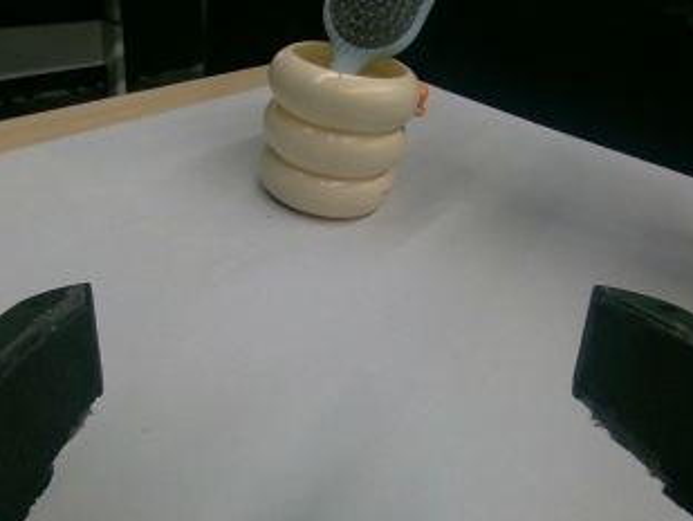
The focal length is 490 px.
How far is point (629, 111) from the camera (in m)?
0.595
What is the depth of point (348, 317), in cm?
27.4
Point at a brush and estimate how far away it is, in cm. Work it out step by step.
Location: (373, 23)
Endpoints: (328, 37), (416, 37)
Size in pixels = 416 − 328 = 88 px
True size ≈ 5.7 cm
Depth = focal length × true size ÷ size in pixels = 490 × 5.7 ÷ 88 = 31.7 cm
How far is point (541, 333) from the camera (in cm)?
29.2
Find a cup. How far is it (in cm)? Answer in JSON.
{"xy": [335, 129], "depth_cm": 30.6}
